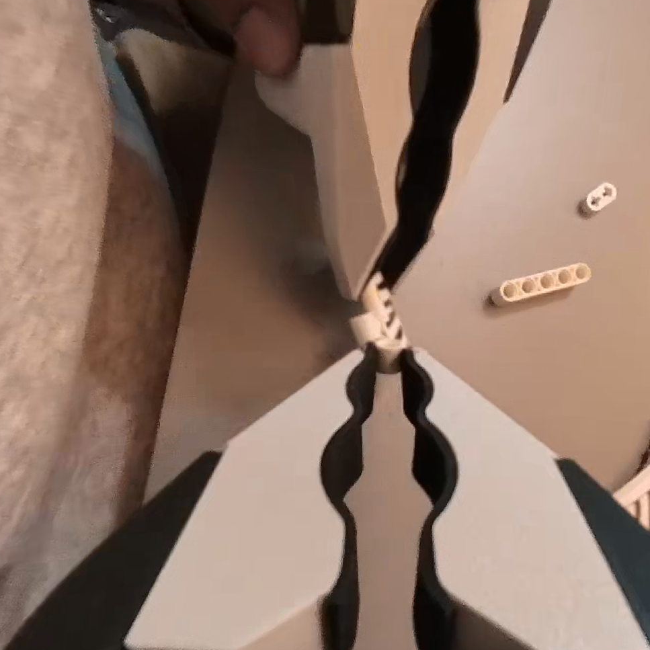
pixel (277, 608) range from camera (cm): 6.5
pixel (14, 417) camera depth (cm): 13.9
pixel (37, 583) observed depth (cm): 17.0
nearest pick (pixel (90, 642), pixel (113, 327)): pixel (90, 642)
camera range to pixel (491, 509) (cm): 7.8
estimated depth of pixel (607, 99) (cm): 22.7
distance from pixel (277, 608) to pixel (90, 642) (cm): 2.2
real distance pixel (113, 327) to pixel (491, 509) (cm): 14.6
